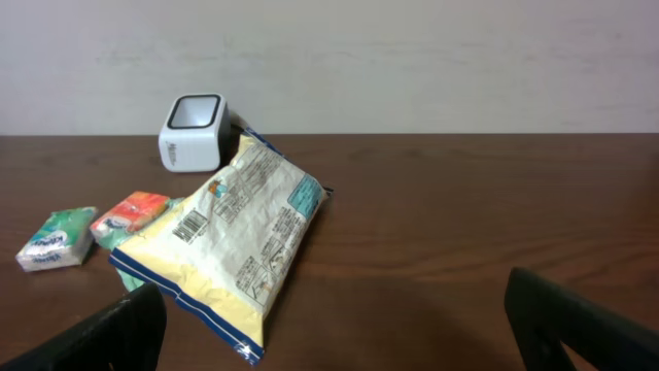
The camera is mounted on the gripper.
Prompt: Still short of the packet at (213, 251) after the jaws advance 300 millimetres straight ahead?
Response: No.

Prompt: What side-to-side motion aligns the claw with the packet at (213, 251)?
Response: Left 88 millimetres.

